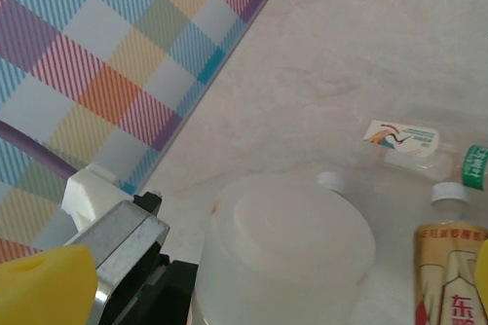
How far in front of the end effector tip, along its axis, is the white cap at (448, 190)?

21.3 centimetres.

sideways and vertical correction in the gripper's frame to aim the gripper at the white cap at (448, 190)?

Right by 15.1 centimetres; down by 13.8 centimetres.

